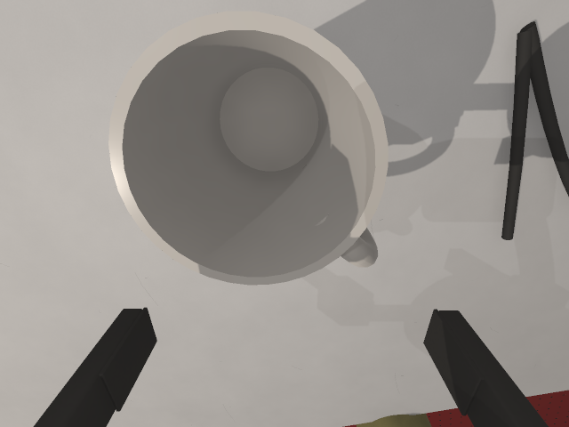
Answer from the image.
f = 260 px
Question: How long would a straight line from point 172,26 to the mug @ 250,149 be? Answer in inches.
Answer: 3.0

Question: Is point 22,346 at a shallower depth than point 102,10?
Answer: No

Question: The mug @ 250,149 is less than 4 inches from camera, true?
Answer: No

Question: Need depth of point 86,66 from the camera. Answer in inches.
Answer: 5.9

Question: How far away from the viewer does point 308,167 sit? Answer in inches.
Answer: 5.7

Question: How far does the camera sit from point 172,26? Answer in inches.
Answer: 5.6

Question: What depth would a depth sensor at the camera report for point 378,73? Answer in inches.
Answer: 6.0

